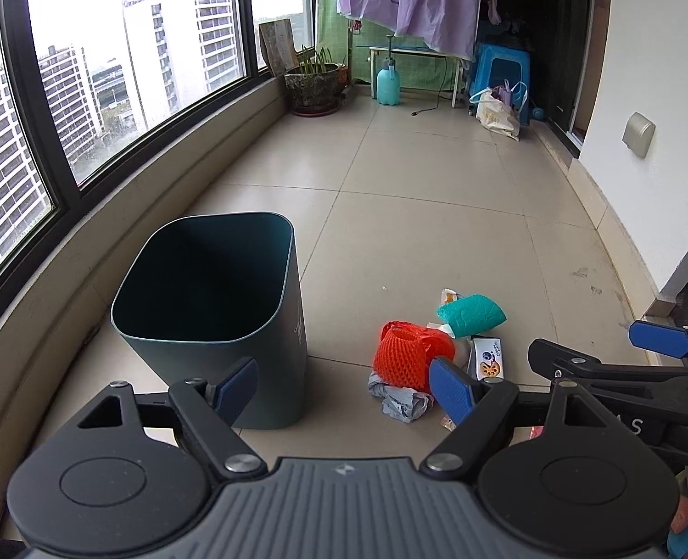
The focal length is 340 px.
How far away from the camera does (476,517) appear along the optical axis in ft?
0.142

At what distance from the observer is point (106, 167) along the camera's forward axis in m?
0.722

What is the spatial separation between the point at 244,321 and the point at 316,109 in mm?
1358

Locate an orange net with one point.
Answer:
(410,355)

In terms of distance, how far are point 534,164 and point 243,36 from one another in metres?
1.418

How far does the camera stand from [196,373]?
36.6 cm

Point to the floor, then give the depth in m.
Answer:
(430,213), 0.970 m

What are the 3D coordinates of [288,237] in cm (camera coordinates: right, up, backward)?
(-7.6, 5.7, -46.3)

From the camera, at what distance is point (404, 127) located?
148.6 centimetres

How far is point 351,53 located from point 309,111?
0.573 m

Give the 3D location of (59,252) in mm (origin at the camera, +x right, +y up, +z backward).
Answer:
(-639, 60, -572)

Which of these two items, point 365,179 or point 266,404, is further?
point 365,179

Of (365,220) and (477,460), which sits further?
(365,220)

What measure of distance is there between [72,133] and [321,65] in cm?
141.9

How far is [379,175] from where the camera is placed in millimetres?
1138

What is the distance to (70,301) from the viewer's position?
0.612 meters

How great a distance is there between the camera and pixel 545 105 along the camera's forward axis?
5.003 feet

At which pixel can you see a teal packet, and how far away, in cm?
(472, 315), 61.5 cm

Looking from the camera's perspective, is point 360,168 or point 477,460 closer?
point 477,460

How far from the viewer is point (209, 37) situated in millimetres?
1032
